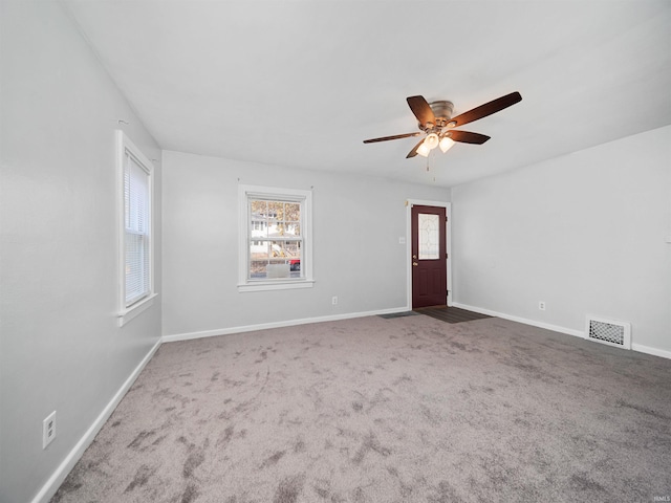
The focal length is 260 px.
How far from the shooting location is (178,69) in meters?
1.93

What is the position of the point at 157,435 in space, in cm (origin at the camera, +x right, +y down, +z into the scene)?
(-117, 122, 170)

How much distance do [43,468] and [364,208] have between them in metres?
4.41

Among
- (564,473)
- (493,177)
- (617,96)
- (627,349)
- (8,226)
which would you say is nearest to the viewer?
(8,226)

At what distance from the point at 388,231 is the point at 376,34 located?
3559 mm

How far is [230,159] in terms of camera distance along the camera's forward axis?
3.79 metres

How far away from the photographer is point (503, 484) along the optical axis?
1326 mm

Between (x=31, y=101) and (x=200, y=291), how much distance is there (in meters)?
2.80

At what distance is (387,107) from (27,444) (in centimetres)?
316

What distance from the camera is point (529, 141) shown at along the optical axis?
3.21 metres

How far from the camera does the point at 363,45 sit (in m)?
1.70

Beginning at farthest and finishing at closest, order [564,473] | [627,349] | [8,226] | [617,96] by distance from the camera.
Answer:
[627,349] → [617,96] → [564,473] → [8,226]

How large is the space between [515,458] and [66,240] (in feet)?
9.30

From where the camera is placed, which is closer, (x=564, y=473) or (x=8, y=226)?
(x=8, y=226)

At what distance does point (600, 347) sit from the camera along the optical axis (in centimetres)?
318

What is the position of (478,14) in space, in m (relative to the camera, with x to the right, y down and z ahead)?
(0.82, -1.36, 1.47)

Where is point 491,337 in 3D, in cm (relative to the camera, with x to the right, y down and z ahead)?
(215, 119, 354)

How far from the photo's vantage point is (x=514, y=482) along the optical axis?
134cm

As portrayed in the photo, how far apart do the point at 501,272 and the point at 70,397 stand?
215 inches

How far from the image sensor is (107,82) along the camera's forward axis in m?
1.95

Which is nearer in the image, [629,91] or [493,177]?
[629,91]

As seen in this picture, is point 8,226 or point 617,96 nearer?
point 8,226

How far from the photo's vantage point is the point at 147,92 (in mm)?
2209
